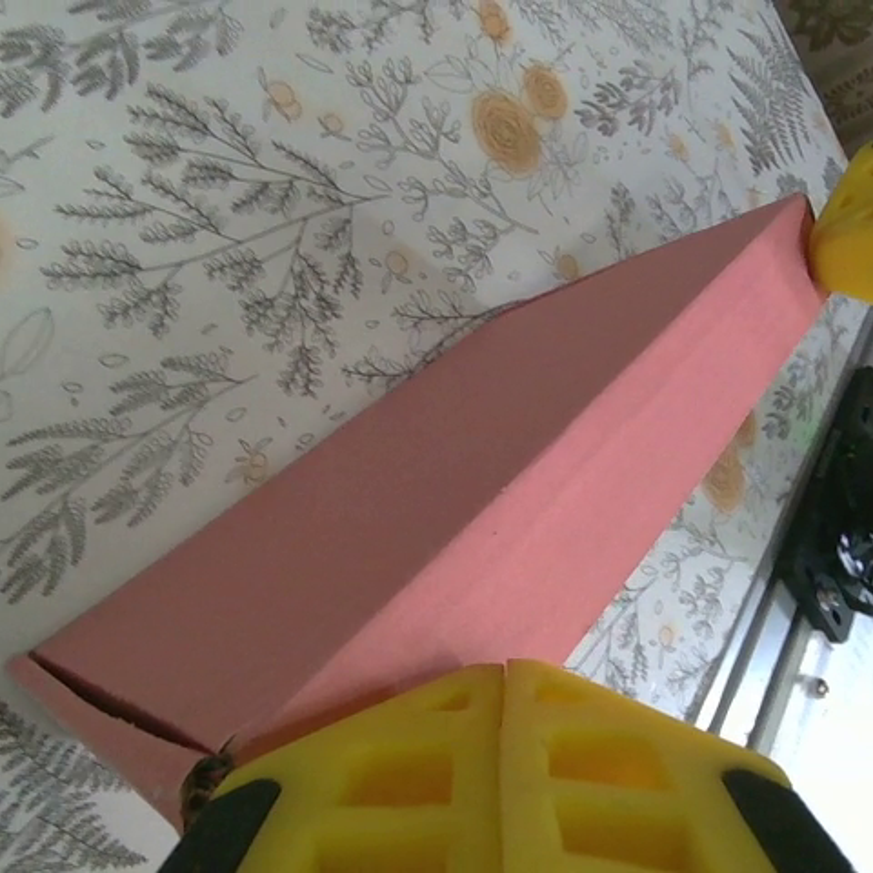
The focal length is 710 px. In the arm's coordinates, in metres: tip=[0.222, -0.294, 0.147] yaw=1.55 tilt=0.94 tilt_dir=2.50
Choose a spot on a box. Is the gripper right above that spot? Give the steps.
Box: at (499, 493)
Where the gripper would land: (197, 663)
Gap right in the image ≈ -0.001 m
Gap up in the image ≈ 0.028 m
Image right, in the arm's axes = (cos(yaw), sin(yaw)) = (cos(1.55), sin(1.55)) = (0.021, 1.000)
Image up, in the arm's axes = (-sin(yaw), cos(yaw)) = (-1.000, 0.021)
Move = gap right · image right + gap up · image up = -0.001 · (0.021, 1.000) + 0.028 · (-1.000, 0.021) = (-0.028, 0.000) m
New position = tip + move = (0.222, -0.294) + (-0.028, 0.000) = (0.194, -0.294) m
Distance to move = √((-0.028)² + 0.000²) = 0.028 m
Lined up (within 0.02 m)? 0.028 ≥ 0.02, so no
